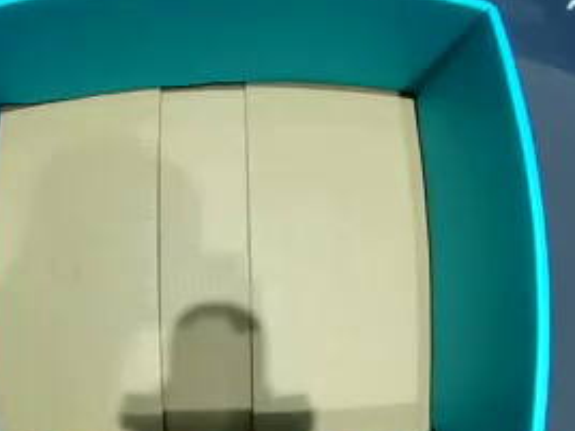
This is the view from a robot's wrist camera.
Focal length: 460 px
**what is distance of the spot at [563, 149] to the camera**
Close to 406 millimetres.

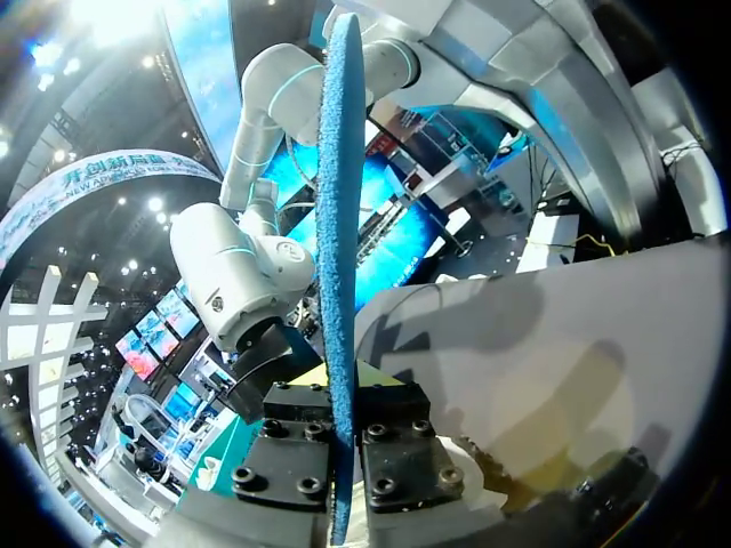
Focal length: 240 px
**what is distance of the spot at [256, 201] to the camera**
Close to 522 millimetres.

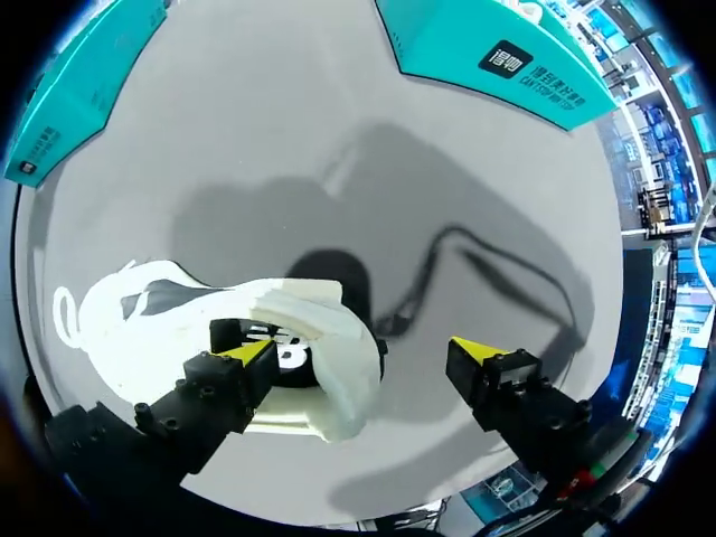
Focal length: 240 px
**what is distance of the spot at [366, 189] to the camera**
Close to 200 millimetres.

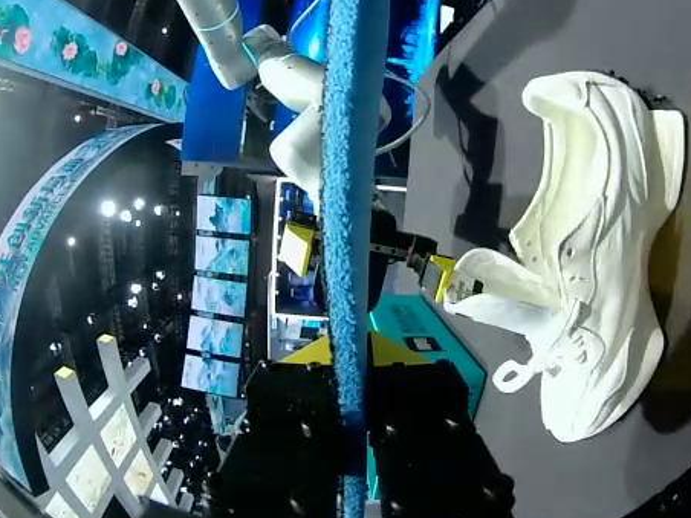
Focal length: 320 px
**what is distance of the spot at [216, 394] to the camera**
Close to 6808 millimetres.

